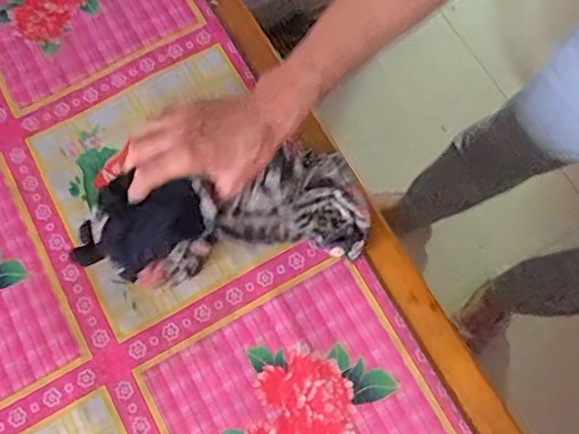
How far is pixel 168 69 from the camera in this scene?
586 mm

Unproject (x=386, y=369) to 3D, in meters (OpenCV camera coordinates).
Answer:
(0.087, 0.136, 0.491)

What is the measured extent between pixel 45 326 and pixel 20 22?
34.1 cm

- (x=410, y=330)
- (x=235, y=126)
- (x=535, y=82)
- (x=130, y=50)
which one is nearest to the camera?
(x=235, y=126)

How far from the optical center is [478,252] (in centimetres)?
119.0

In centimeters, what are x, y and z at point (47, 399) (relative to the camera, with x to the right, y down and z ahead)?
(-21.4, 16.2, 48.7)

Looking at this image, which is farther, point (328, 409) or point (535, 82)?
point (535, 82)

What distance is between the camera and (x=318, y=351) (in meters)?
0.496

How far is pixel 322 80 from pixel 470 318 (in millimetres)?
813

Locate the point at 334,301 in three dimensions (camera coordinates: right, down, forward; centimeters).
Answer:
(4.1, 7.8, 50.8)

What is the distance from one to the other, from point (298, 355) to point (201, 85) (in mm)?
295

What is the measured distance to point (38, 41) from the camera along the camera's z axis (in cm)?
59.7

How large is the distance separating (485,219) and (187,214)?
888 millimetres

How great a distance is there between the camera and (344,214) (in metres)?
0.527

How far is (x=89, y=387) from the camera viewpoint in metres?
0.492

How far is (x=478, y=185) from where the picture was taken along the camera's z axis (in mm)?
847

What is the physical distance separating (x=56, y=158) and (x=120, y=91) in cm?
9.6

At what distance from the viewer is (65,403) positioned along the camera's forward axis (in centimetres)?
48.6

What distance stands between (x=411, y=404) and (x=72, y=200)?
1.229 feet

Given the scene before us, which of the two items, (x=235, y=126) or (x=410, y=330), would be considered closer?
(x=235, y=126)

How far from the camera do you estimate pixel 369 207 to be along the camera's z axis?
52.2cm

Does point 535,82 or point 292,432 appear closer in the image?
point 292,432

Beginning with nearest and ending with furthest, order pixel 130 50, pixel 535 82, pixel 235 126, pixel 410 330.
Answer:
pixel 235 126
pixel 410 330
pixel 130 50
pixel 535 82
